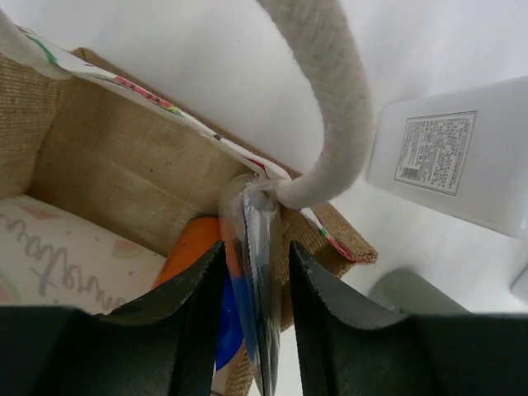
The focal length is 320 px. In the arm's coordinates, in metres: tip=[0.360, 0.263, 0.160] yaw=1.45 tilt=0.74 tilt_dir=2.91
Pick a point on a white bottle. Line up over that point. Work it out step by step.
White bottle: pixel (450, 154)
Spot straight below the gripper: (255, 244)
Gap right in the image ≈ 0.117 m
Gap up in the image ≈ 0.042 m
Image right, in the arm's axes = (cos(yaw), sin(yaw)) = (cos(1.45), sin(1.45)) = (0.121, 0.993)
Image up, in the arm's axes = (-sin(yaw), cos(yaw)) = (-0.993, 0.121)
Move = gap right × image right + gap up × image up = 0.117 × (0.121, 0.993) + 0.042 × (-0.993, 0.121) = (-0.028, 0.121) m
Goal = tip + move = (0.360, 0.263) + (-0.028, 0.121) = (0.332, 0.384) m
Distance to move = √((-0.028)² + 0.121²) = 0.124 m
Lined up already (within 0.02 m)? 0.124 ≥ 0.02, so no
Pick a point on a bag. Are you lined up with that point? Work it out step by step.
Bag: pixel (121, 164)
Spot straight below the gripper: (255, 244)
Gap right in the image ≈ -0.099 m
Gap up in the image ≈ 0.032 m
Image right, in the arm's axes = (cos(yaw), sin(yaw)) = (cos(1.45), sin(1.45)) = (0.121, 0.993)
Image up, in the arm's axes = (-sin(yaw), cos(yaw)) = (-0.993, 0.121)
Move = gap right × image right + gap up × image up = -0.099 × (0.121, 0.993) + 0.032 × (-0.993, 0.121) = (-0.044, -0.094) m
Goal = tip + move = (0.360, 0.263) + (-0.044, -0.094) = (0.316, 0.169) m
Distance to move = √((-0.044)² + (-0.094)²) = 0.104 m
Lined up (within 0.02 m)? 0.104 ≥ 0.02, so no
